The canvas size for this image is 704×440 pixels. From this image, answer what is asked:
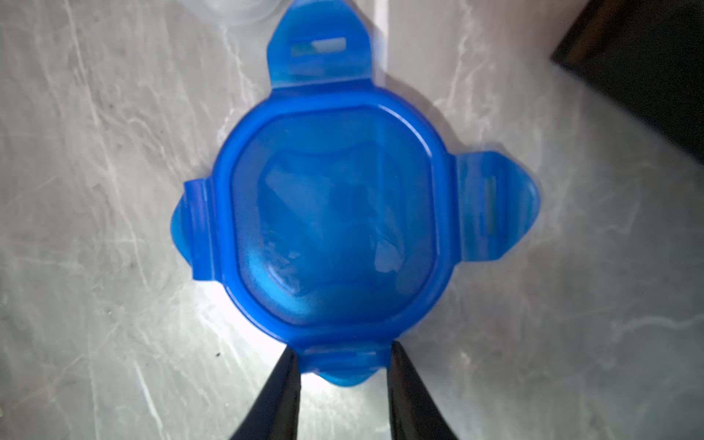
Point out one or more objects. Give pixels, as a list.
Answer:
- loose blue lid [330,217]

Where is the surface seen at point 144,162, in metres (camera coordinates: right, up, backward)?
(-0.080, 0.019, -0.099)

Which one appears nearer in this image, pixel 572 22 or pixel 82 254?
pixel 572 22

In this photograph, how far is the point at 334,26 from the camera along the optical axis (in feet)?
0.263

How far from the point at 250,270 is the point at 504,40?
110mm

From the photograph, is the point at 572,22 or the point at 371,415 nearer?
the point at 572,22

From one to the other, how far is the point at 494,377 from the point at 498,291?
32 mm

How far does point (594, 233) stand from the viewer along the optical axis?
0.084m

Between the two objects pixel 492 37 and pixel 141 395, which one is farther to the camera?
pixel 141 395

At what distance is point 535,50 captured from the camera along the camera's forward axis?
78mm

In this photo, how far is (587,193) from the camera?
82mm

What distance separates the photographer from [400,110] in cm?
7.7

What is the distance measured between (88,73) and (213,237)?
0.081 meters

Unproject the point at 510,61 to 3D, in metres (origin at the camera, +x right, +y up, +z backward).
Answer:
(0.054, 0.046, -0.080)

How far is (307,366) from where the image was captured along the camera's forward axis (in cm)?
8.6

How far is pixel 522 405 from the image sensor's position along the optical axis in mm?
94

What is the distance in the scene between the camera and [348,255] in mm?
84

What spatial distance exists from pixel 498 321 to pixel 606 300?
0.118 feet
